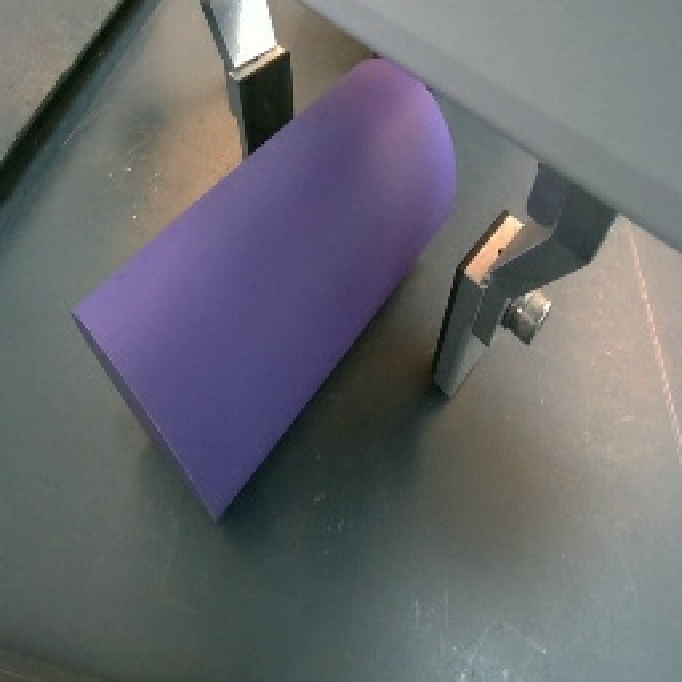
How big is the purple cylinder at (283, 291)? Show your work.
Actual span ≈ 12.0 cm
Edges: (141, 416), (452, 145)
Apparent span = √((452 − 141)² + (416 − 145)²) = 413 px
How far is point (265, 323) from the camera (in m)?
0.109
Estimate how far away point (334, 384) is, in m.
0.132
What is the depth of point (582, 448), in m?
0.123
